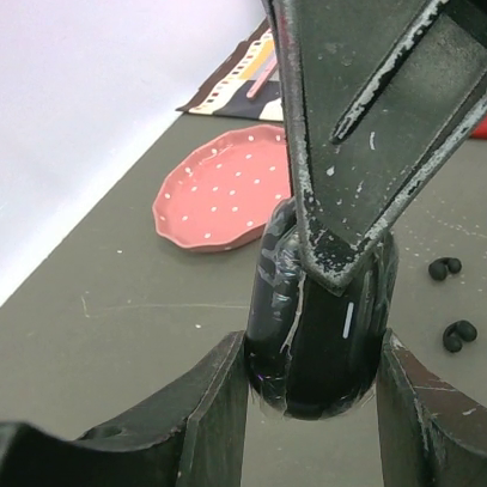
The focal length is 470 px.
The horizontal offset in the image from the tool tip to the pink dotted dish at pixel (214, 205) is 4.5in left.
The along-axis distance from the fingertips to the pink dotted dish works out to 13.4in.
